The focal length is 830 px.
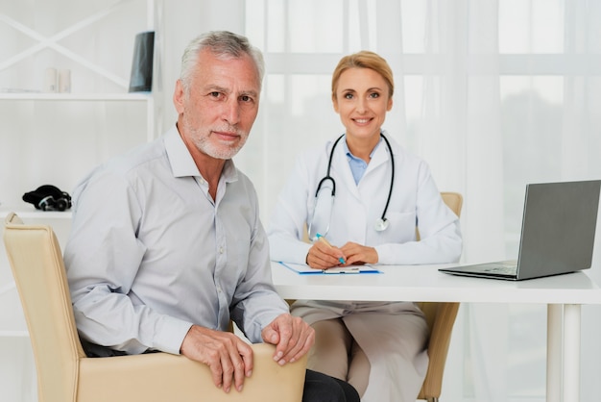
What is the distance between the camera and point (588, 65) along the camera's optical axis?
11.0 feet

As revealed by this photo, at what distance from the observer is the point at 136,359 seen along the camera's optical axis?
144 centimetres

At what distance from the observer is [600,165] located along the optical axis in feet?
11.1

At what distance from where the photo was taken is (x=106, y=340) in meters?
1.51

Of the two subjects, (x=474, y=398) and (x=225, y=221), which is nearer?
(x=225, y=221)

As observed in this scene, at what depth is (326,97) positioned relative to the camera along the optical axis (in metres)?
3.37

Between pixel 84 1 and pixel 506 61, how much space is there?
1.70 metres

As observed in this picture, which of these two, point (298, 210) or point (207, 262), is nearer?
point (207, 262)

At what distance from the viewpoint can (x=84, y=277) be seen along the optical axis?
4.97 feet

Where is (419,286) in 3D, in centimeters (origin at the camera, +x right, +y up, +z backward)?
(27, -19, -187)

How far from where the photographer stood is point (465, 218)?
3.38m

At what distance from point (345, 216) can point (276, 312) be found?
0.73 meters

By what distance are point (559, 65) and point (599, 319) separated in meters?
1.04

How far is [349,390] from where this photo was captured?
5.92 ft

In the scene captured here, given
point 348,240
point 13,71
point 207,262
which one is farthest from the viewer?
point 13,71

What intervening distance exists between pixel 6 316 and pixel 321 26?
1.66 meters

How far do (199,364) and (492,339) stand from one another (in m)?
2.18

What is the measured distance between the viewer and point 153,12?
294 centimetres

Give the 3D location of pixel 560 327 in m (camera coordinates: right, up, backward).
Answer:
(0.66, -0.32, -2.11)

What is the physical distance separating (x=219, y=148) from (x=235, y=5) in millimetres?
1738

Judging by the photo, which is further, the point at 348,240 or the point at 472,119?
the point at 472,119

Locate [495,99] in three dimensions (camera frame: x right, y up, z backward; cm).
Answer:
(79, 41, -333)

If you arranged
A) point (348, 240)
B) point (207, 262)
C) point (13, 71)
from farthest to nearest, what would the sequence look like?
point (13, 71) → point (348, 240) → point (207, 262)
